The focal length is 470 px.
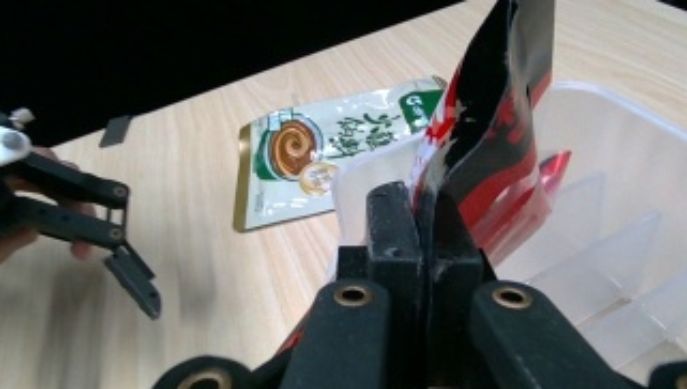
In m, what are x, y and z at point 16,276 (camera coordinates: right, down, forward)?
(-0.225, 0.057, 0.327)

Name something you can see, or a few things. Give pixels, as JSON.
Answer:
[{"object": "clear plastic bin", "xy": [677, 176]}]

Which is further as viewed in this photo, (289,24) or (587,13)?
(289,24)

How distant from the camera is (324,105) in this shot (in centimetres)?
37.4

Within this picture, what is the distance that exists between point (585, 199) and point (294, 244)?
0.168m

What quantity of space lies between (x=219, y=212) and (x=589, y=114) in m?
0.240

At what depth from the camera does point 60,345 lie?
0.278 m

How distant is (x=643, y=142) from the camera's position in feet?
0.598

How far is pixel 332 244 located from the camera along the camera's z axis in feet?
0.945

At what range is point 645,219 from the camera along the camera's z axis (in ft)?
0.618

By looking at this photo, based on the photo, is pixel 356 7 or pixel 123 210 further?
pixel 356 7

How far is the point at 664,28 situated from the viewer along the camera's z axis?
380mm

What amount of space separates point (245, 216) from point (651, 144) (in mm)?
238

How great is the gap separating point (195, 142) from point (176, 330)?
0.604 ft

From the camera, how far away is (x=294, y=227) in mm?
306

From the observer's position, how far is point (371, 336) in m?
0.061

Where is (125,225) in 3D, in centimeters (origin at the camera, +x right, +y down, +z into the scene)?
(-11.3, 1.6, 24.5)
